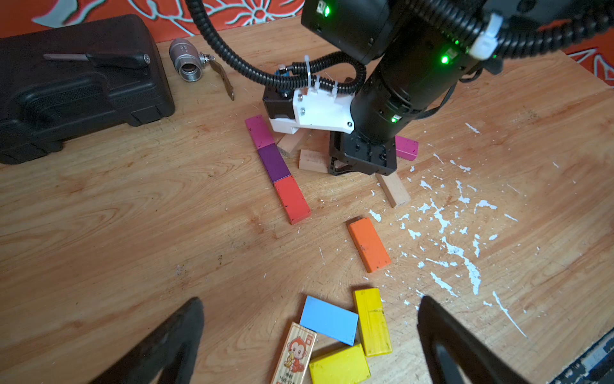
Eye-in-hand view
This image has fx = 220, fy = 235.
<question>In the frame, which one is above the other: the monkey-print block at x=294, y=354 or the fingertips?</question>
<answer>The fingertips appear above the monkey-print block at x=294, y=354 in the frame.</answer>
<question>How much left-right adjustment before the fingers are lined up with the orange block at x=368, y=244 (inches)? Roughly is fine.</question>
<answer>About 3 inches to the right.</answer>
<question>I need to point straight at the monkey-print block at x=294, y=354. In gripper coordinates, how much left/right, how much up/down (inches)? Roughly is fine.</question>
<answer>It's 1 inch to the left and 6 inches down in the gripper's frame.</answer>
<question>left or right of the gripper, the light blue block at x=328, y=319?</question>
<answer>Right, I think.</answer>
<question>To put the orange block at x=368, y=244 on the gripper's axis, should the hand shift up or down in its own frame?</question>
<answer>For pointing at the orange block at x=368, y=244, the required vertical shift in the gripper frame is down.</answer>
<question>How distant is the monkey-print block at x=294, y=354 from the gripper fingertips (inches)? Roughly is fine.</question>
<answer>approx 7 inches</answer>
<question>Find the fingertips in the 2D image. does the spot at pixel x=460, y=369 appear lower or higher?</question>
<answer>In the 2D image, the spot at pixel x=460, y=369 appears lower than the fingertips.</answer>
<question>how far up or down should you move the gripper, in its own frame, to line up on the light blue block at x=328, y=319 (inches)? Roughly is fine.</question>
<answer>The gripper's vertical error to the light blue block at x=328, y=319, expressed in its own frame, is 6 inches down.</answer>
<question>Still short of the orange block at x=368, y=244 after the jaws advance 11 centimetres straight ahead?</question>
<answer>Yes</answer>
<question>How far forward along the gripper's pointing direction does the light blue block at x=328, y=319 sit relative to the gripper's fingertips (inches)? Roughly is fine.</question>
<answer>About 3 inches, forward only.</answer>
